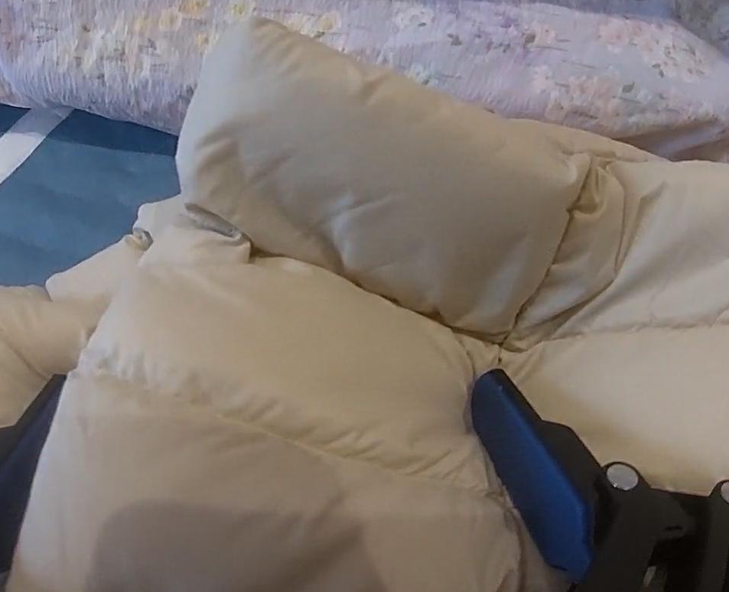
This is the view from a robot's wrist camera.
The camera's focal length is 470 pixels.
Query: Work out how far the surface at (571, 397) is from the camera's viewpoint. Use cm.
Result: It's 10.8 cm away.
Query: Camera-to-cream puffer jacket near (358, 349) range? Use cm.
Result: 9.7 cm.
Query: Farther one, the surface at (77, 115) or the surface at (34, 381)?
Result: The surface at (77, 115) is further.
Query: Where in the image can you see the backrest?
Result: I don't see any backrest in this image.
